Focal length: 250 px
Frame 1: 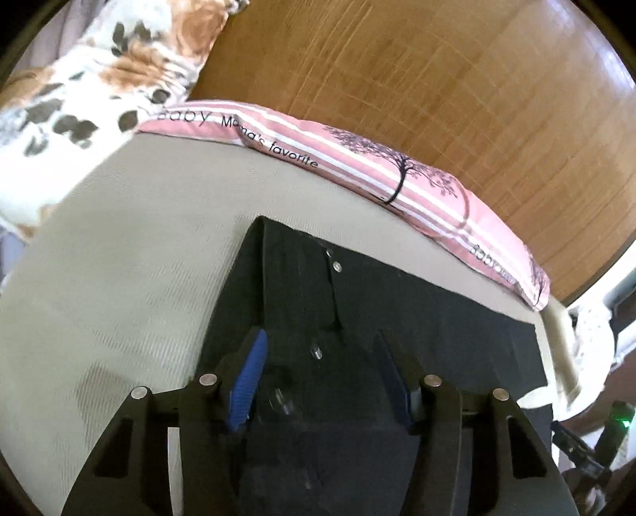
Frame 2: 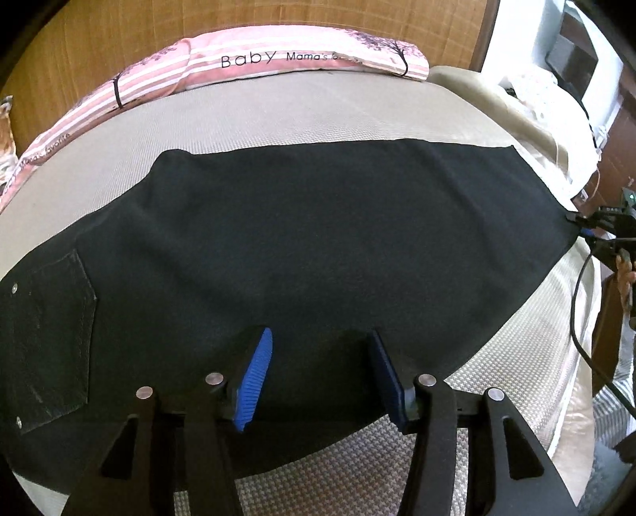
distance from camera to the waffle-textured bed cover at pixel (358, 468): 0.091 m
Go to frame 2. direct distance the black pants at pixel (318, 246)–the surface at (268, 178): 0.072 m
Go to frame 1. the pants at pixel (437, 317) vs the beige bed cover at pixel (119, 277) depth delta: 0.135 m
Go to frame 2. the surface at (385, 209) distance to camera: 0.178 m
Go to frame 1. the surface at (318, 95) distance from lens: 0.398 m
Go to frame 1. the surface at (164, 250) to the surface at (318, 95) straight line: 0.410 m
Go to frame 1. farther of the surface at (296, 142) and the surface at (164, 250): the surface at (296, 142)
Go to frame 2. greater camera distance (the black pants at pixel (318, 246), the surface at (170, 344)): the black pants at pixel (318, 246)
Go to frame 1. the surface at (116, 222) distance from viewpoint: 0.179 m
